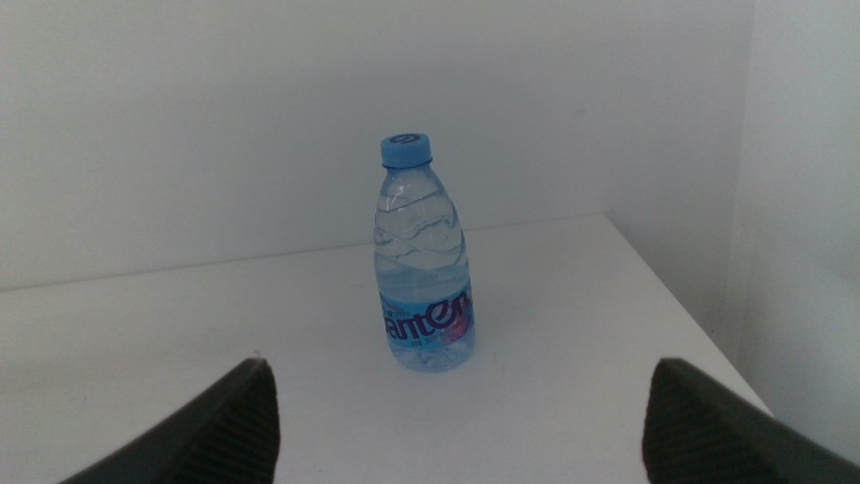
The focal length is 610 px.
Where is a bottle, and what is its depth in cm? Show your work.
Location: (419, 256)
Edges: (401, 134), (437, 371)
Size in the image = √((437 - 401)² + (371 - 134)²) = 240 px
Actual size ≈ 16.7 cm
Depth = focal length × actual size / size in the image = 610 × 16.7 / 240 = 42.4 cm
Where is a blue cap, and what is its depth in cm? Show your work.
Location: (405, 147)
Edges: (382, 154), (428, 147)
Size in the image = √((428 - 382)² + (154 - 147)²) = 47 px
Actual size ≈ 2.9 cm
Depth = focal length × actual size / size in the image = 610 × 2.9 / 47 = 37.6 cm
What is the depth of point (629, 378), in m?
0.412
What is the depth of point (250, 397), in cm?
10.2
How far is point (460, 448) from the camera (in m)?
0.368
